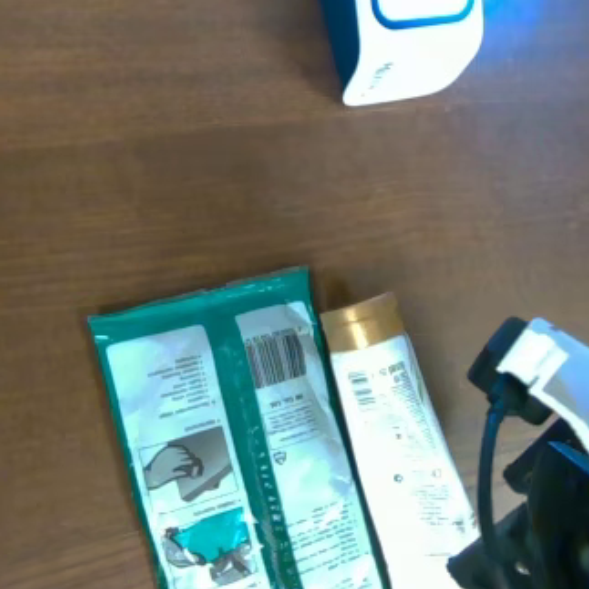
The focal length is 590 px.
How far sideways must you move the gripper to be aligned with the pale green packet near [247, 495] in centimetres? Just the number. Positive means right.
0.2
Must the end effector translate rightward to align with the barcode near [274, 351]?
Yes.
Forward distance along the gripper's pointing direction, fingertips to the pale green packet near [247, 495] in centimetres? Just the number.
18.5
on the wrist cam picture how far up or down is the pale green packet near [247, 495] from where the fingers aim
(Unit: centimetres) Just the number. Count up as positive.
-20.1
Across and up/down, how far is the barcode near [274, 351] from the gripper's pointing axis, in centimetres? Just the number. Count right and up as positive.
(1.9, -13.7)
